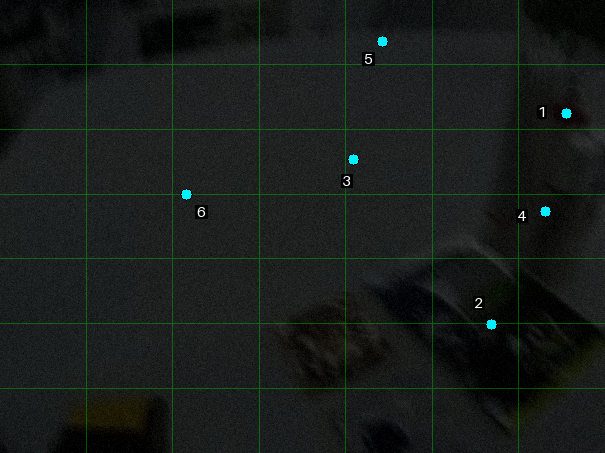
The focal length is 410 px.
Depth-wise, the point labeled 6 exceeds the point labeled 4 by 0.16 metres.
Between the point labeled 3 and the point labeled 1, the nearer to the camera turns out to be the point labeled 1.
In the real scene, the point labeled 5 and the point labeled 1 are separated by 0.92 metres, point to point.
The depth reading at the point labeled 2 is 0.27 metres.
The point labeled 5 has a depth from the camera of 1.08 metres.
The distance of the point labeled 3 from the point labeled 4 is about 0.25 metres.
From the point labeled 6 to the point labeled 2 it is 0.33 metres.
